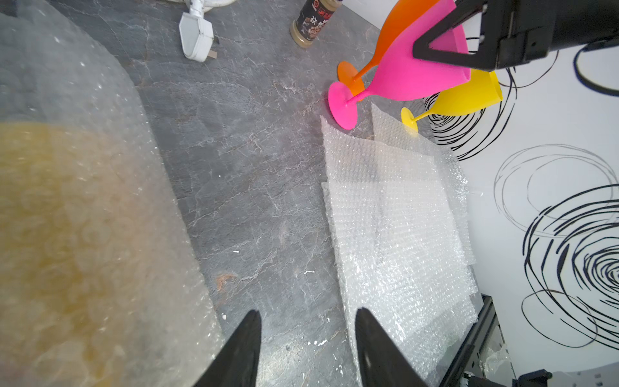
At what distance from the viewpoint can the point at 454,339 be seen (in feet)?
1.364

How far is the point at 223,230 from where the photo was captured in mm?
203

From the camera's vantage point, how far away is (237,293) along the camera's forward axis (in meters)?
0.199

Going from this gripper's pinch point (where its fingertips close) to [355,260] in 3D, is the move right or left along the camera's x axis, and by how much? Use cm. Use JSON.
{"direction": "right", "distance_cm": 6.6}

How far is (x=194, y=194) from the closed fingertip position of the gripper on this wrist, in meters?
0.150

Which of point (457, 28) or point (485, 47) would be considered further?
point (457, 28)

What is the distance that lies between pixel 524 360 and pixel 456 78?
0.727 metres

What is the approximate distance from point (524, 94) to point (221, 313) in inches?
29.36

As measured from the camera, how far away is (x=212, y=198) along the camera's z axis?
0.202m

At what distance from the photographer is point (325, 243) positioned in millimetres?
274

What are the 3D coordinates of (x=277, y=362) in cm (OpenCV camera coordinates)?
(-2.9, 15.1, 20.6)

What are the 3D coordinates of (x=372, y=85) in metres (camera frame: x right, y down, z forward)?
(0.091, -0.143, 0.303)

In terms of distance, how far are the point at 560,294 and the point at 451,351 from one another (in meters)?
0.329

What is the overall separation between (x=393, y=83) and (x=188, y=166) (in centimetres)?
25.3

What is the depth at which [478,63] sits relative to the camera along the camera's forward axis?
20.4cm

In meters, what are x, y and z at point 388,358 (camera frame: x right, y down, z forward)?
(0.024, 0.046, 0.065)

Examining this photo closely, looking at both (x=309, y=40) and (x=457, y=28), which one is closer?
(x=457, y=28)

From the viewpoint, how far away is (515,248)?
0.547 m

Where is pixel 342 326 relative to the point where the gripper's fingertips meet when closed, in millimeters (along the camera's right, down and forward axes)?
(42, 99, 167)

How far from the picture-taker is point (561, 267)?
0.492 metres

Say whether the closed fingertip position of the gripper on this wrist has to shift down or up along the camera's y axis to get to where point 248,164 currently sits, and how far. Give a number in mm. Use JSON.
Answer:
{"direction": "up", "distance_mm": 80}

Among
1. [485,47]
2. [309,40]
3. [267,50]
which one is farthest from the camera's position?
[309,40]

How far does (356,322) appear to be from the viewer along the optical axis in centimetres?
9.7

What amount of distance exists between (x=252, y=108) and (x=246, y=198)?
0.103 metres

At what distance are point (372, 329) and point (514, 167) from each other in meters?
0.681

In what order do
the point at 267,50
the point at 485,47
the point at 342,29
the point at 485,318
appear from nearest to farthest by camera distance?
the point at 485,47 < the point at 267,50 < the point at 342,29 < the point at 485,318
